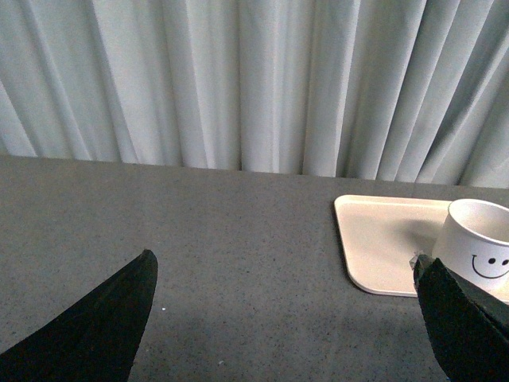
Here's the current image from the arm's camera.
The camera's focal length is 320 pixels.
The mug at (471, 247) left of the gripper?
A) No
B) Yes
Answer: A
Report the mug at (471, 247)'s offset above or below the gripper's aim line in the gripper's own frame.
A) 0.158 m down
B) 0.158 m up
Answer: A
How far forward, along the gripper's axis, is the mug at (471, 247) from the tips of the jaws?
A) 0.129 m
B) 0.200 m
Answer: B
